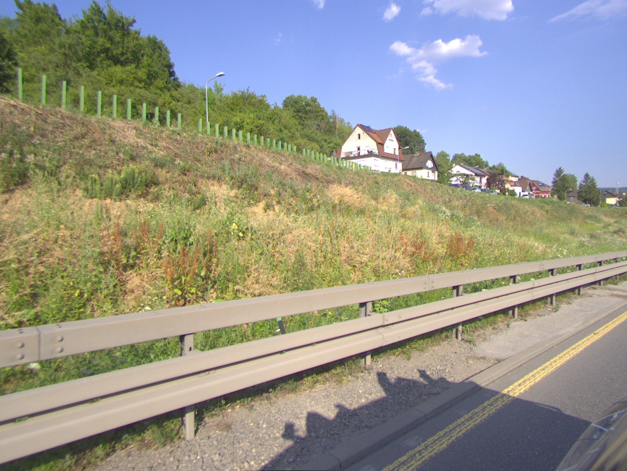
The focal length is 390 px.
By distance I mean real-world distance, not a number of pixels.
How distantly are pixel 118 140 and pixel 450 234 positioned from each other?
10.3 meters

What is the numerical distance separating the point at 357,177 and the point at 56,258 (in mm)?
21242

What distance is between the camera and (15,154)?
7919mm

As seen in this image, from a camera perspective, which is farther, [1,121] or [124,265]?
[1,121]

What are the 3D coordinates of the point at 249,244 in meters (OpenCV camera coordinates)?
(-1.21, 0.17, 7.32)

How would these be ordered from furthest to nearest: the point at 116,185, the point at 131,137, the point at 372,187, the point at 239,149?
the point at 372,187
the point at 239,149
the point at 131,137
the point at 116,185

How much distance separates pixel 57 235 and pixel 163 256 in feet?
4.87

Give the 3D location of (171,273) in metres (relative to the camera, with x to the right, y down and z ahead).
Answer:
(-1.95, 0.51, 5.25)

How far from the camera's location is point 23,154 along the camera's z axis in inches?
329

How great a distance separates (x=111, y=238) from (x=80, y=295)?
44.0 inches

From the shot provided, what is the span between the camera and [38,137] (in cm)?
840

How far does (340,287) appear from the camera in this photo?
25.4ft

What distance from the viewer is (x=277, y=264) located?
7.52 meters

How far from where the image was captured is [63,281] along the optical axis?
485cm

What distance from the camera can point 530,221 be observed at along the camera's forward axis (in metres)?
40.4

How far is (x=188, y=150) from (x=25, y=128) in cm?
519

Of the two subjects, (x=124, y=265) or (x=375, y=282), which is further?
(x=375, y=282)

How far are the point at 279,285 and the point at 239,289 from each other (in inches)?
32.0

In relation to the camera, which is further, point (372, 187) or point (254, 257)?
point (372, 187)

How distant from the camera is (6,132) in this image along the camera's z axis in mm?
7576

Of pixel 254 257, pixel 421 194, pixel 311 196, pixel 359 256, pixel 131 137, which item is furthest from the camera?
pixel 421 194

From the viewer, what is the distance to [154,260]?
5466 mm

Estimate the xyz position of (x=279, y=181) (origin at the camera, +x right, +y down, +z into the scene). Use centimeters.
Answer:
(-135, -208, 1559)
